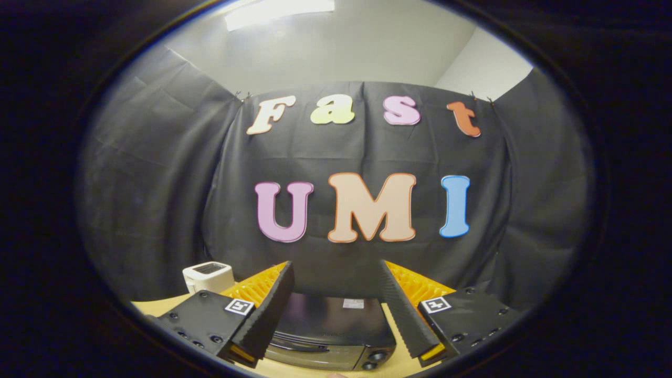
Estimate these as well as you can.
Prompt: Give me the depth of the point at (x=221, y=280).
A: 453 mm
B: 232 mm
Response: A

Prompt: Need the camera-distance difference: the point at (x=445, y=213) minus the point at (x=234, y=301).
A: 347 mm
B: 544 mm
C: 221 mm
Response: B

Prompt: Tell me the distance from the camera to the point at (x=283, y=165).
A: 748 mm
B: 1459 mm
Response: A

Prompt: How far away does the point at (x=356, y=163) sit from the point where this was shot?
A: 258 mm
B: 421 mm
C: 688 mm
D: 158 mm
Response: C

